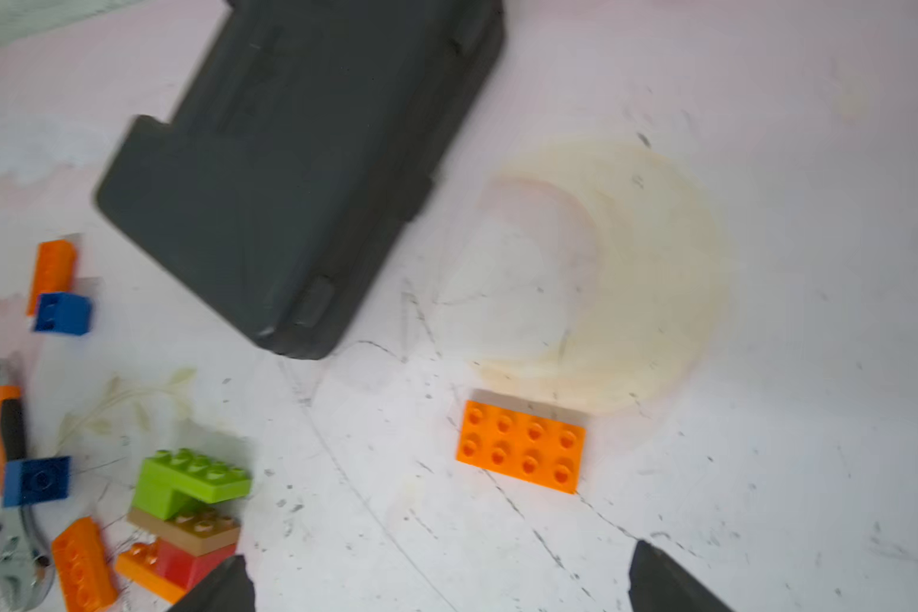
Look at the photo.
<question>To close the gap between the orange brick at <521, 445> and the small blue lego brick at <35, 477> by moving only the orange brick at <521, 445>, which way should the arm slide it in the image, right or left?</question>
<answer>Left.</answer>
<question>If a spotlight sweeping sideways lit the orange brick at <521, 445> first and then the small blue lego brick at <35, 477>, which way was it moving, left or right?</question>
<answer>Left.</answer>
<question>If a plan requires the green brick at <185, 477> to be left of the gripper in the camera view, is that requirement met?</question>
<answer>Yes.</answer>
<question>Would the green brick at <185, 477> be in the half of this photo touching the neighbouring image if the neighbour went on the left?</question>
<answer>Yes.</answer>
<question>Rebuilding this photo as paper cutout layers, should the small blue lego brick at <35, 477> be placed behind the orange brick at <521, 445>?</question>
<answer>Yes.</answer>
